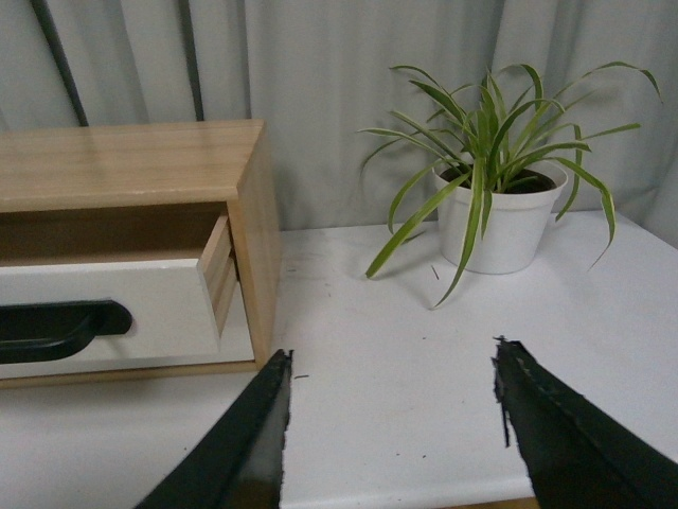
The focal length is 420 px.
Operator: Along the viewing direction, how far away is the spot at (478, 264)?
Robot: 599 millimetres
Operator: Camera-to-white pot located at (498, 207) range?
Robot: 535 millimetres
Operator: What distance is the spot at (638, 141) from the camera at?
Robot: 671 millimetres
